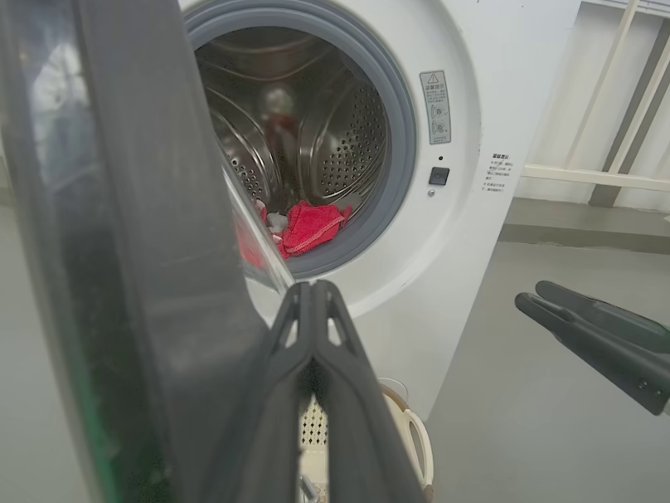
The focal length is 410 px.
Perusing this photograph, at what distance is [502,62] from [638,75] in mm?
1314

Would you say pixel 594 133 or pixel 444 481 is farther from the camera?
pixel 594 133

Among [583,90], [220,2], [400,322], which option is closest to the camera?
[220,2]

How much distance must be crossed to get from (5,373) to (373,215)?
0.730 m

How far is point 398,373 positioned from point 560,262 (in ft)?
3.096

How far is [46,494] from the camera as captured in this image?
0.547 metres

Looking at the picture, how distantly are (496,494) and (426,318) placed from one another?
306 mm

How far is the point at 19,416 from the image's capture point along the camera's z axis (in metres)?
0.635

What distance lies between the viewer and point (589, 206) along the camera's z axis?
1.618 meters

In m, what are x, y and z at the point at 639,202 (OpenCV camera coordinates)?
(1.167, -0.186, 1.565)

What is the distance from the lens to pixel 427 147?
46.7 cm

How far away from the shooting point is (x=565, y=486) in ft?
2.179

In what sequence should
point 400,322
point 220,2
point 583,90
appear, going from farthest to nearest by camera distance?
point 583,90
point 400,322
point 220,2

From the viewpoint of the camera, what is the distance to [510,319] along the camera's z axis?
1.018m

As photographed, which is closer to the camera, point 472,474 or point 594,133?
point 472,474

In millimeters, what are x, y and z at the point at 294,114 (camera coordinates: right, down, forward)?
(-76, -261, 751)

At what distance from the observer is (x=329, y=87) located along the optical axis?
0.700 metres

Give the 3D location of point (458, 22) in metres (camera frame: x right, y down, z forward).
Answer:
(0.120, -0.221, 0.379)

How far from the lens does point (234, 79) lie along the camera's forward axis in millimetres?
696

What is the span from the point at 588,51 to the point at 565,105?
0.599 feet

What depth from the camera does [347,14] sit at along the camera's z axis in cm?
38.1

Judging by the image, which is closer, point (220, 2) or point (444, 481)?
point (220, 2)

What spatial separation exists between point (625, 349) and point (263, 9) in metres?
0.392
